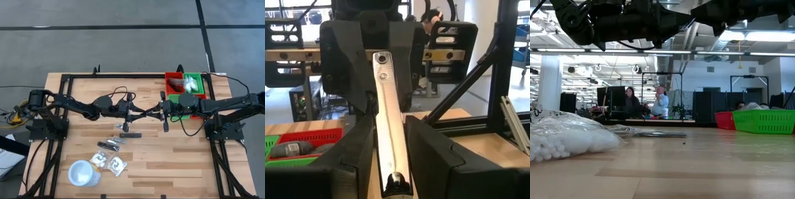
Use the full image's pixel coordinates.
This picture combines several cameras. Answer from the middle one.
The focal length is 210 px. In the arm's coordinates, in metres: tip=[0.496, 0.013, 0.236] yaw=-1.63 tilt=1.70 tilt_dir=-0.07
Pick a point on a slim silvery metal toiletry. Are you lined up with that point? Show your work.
Slim silvery metal toiletry: pixel (388, 117)
Going straight down, the gripper lands at: (391, 122)
Offset right in the image ~ -0.002 m
Offset up in the image ~ -0.009 m (as if seen from straight overhead; perspective puts the point's pixel above the landing spot)
Image right, in the arm's axes = (cos(yaw), sin(yaw)) = (cos(-1.63), sin(-1.63)) = (-0.059, -0.998)
Image up, in the arm's axes = (-sin(yaw), cos(yaw)) = (0.998, -0.059)
Move = offset right * image right + offset up * image up = -0.002 * (-0.059, -0.998) + (-0.009) * (0.998, -0.059) = (-0.009, 0.003) m
Goal = tip + move = (0.496, 0.013) + (-0.009, 0.003) = (0.487, 0.016) m
Distance to move = sqrt((-0.009)**2 + 0.003**2) = 0.009 m
Lined up (within 0.02 m)? 0.009 < 0.02, so yes
